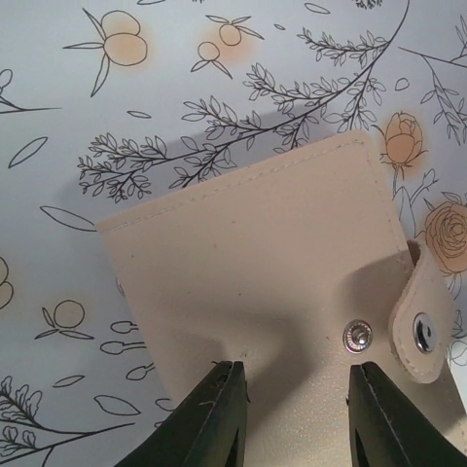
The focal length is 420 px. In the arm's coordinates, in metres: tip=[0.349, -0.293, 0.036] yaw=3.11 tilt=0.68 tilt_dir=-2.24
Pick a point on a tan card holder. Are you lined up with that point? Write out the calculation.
Tan card holder: pixel (260, 258)
Going straight down, the gripper lands at: (284, 376)
Error right in the picture ≈ -0.007 m
Error up in the picture ≈ 0.029 m
Picture right, in the arm's axes = (cos(yaw), sin(yaw)) = (cos(3.11), sin(3.11)) = (-1.000, 0.032)
Picture up, in the arm's axes = (-sin(yaw), cos(yaw)) = (-0.032, -1.000)
Move = error right · picture right + error up · picture up = -0.007 · (-1.000, 0.032) + 0.029 · (-0.032, -1.000) = (0.006, -0.029) m
Target = tip + move = (0.349, -0.293) + (0.006, -0.029) = (0.355, -0.322) m
Length of the move = √(0.006² + (-0.029)²) = 0.030 m
Lined up (within 0.02 m)? 0.030 ≥ 0.02, so no
